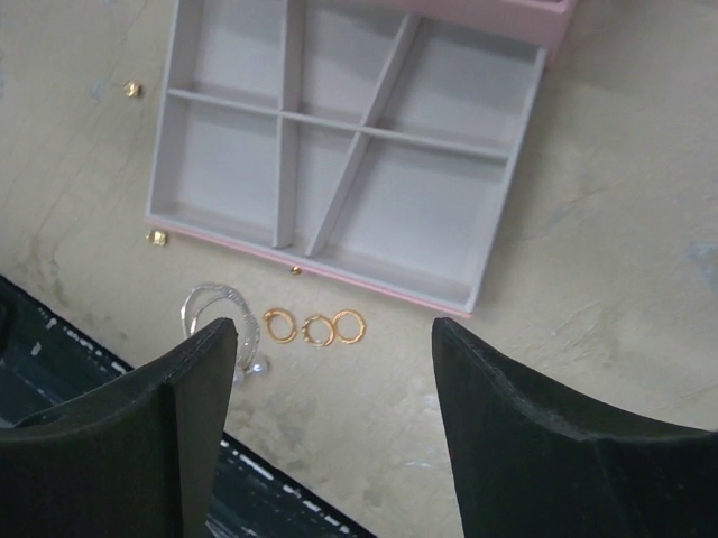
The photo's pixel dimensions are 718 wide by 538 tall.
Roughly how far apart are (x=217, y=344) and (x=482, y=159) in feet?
0.662

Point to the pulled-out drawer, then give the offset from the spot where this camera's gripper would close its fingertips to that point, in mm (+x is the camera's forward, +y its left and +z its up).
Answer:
(223, 230), offset (177, 83, 44)

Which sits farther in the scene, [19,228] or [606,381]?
[19,228]

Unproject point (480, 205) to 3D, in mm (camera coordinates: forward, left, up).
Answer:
(277, -68, 35)

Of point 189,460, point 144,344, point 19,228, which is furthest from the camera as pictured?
point 19,228

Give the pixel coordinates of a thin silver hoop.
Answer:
[218,308]

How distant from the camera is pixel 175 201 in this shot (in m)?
0.340

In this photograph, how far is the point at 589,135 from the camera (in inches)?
10.42

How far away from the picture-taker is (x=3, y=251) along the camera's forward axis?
40.1 cm

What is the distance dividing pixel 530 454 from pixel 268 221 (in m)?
0.270

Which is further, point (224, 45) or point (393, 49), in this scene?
point (224, 45)

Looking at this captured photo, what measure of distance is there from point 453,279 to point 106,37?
305 millimetres

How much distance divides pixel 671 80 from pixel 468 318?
0.527 ft

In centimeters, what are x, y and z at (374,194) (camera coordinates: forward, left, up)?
(29.6, -0.9, 4.5)

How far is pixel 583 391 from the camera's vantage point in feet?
0.907

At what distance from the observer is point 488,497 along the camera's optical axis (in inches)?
3.70

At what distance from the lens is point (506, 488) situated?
85mm

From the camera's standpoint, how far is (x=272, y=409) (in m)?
0.336

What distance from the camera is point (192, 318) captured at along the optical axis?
1.148 feet
